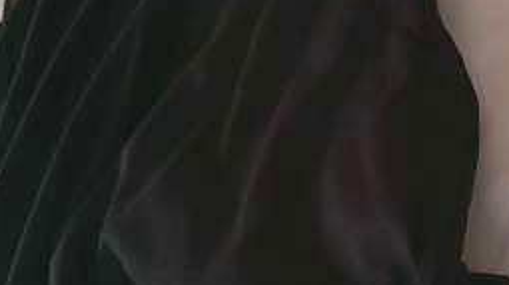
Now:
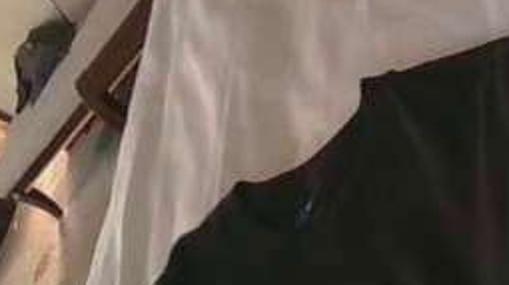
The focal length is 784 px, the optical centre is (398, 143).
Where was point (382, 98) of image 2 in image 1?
out of view
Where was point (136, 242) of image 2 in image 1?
out of view
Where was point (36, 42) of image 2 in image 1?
out of view
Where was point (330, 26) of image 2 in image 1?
out of view
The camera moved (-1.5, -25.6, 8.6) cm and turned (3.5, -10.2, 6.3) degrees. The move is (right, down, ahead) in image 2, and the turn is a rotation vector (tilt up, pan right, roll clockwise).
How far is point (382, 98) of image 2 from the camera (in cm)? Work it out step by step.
Same point in image 1: out of view, so can't triangulate
Estimated depth ≈ 54.6 cm
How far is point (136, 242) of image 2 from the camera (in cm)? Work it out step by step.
Same point in image 1: out of view, so can't triangulate
Estimated depth ≈ 84.3 cm
